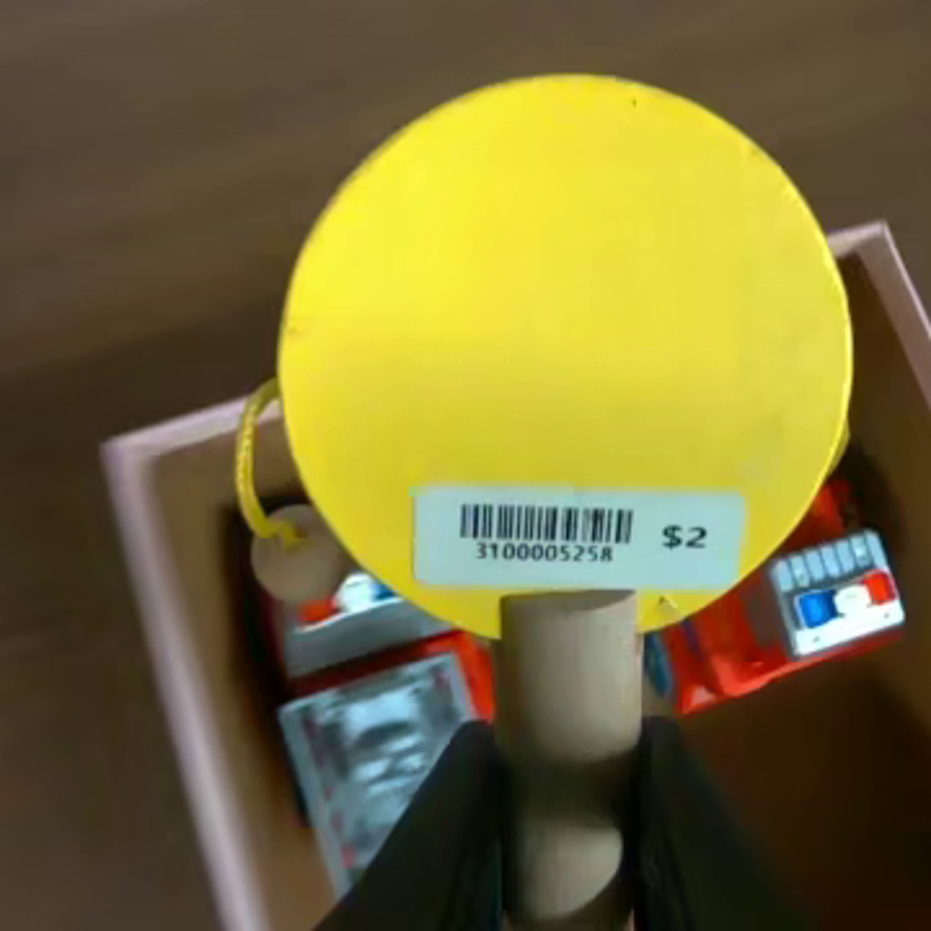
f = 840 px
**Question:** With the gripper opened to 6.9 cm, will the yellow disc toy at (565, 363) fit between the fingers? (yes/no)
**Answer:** yes

